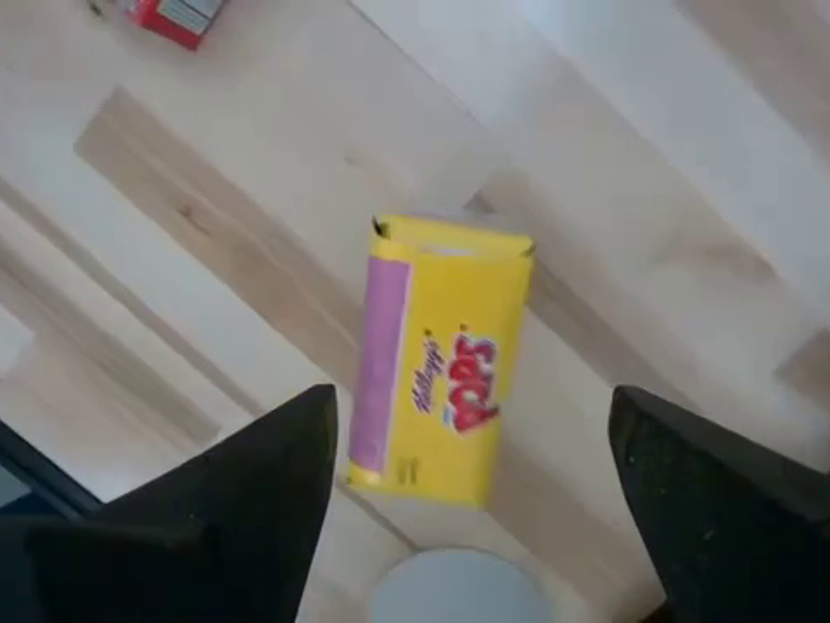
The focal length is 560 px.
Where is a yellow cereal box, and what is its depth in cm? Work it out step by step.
Position in the image: (446, 267)
Opposite edges: (362, 348), (510, 371)
Apparent size = √((510 − 362)² + (371 − 348)²) = 150 px
True size ≈ 3.5 cm
Depth = focal length × true size ÷ apparent size = 560 × 3.5 ÷ 150 = 13.1 cm
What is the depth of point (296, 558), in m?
0.082
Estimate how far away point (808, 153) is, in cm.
23.4
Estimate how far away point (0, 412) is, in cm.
29.5
